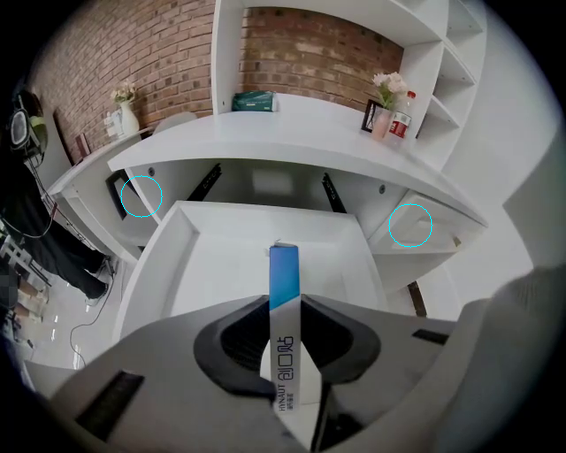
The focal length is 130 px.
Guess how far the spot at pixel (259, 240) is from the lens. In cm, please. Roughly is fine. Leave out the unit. 27
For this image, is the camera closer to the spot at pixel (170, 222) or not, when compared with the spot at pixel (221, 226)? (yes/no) Yes
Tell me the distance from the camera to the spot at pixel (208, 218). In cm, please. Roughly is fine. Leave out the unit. 24
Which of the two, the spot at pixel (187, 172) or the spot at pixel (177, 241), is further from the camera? spot at pixel (187, 172)
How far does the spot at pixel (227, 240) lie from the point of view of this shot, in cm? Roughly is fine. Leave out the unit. 27
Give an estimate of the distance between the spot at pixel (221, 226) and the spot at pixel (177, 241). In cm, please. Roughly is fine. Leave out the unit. 9
